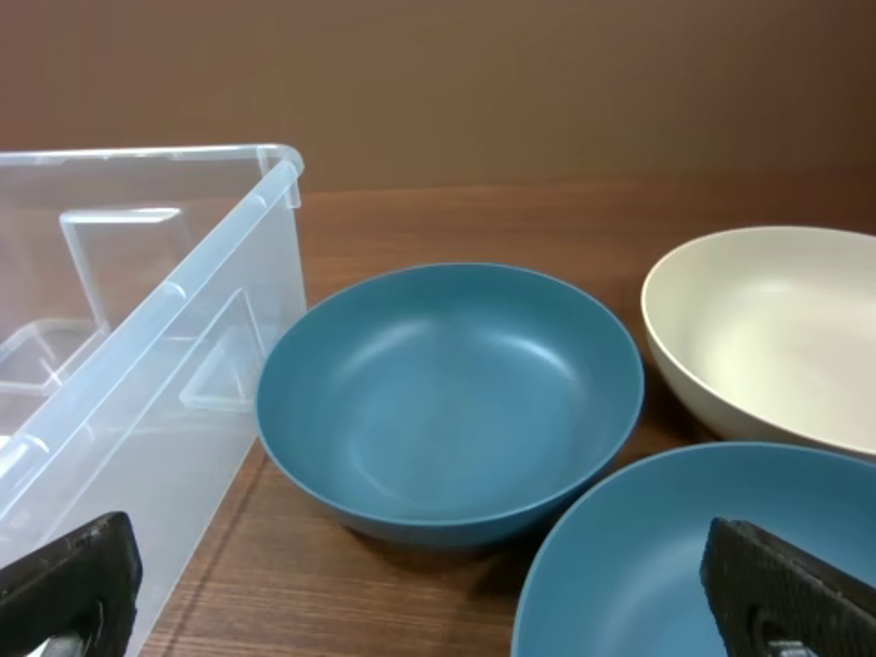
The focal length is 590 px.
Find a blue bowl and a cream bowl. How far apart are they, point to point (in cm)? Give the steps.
Blue bowl: at (451, 382), depth ~ 36.9 cm
Cream bowl: at (836, 340), depth ~ 36.9 cm
Offset across the image ~ 24.3 cm
Depth offset = 36.9 - 36.9 = 0.0 cm
Straight-line distance = sqrt(offset across the image**2 + depth offset**2) = sqrt(24.3**2 + 0.0**2) = 24.3 cm
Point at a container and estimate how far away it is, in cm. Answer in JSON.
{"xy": [103, 261], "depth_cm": 40.7}
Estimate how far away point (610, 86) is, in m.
0.553
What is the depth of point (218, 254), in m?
0.260
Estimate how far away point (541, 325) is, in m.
0.379
